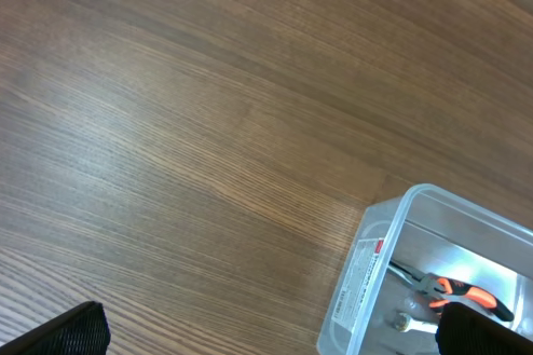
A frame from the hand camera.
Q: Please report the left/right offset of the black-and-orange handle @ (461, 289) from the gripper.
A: 19.5cm to the right.
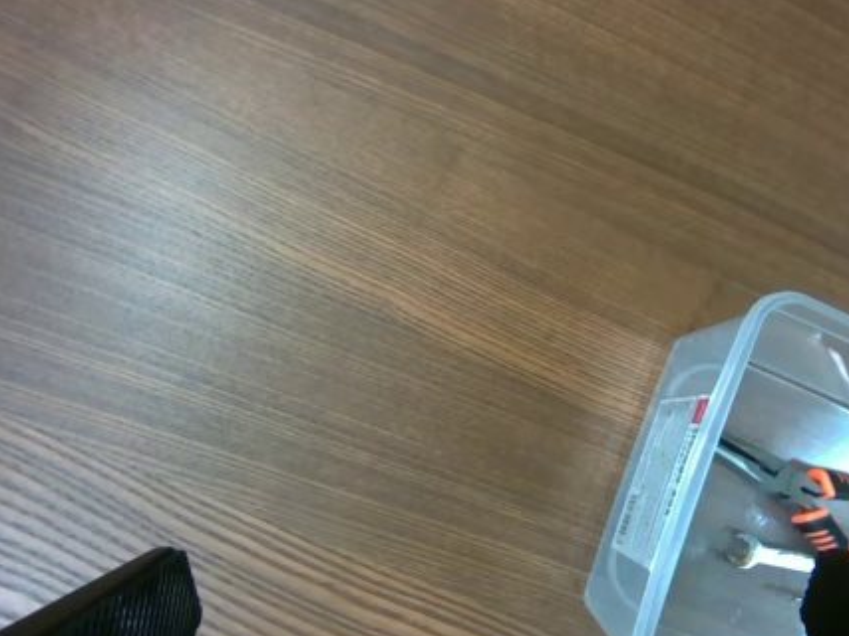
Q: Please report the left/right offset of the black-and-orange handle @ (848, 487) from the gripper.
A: 19.5cm to the right.
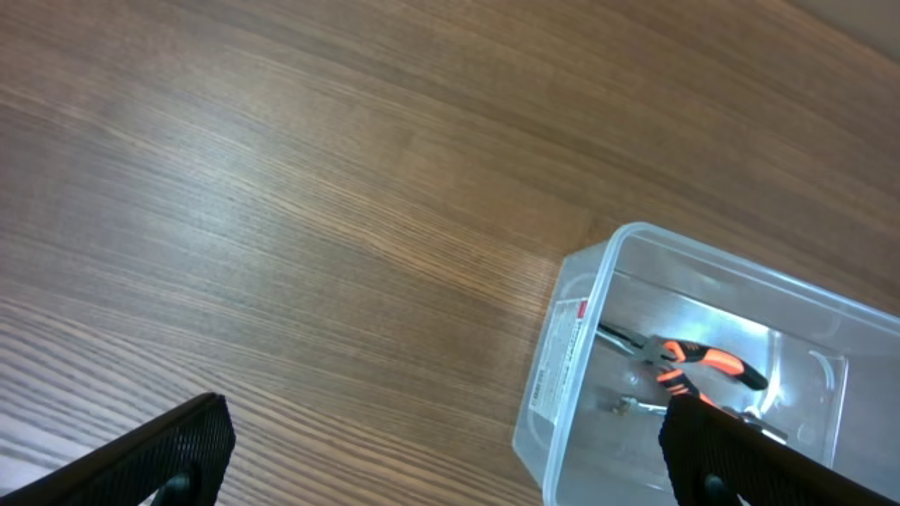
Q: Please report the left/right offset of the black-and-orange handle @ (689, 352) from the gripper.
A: 19.6cm to the right.
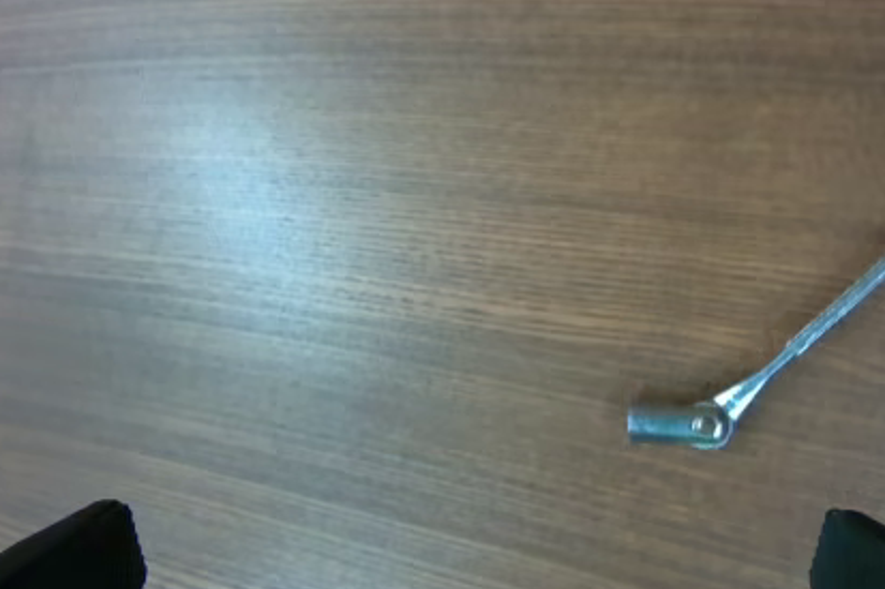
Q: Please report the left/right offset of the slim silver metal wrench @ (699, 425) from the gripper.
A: 7.6cm to the right.
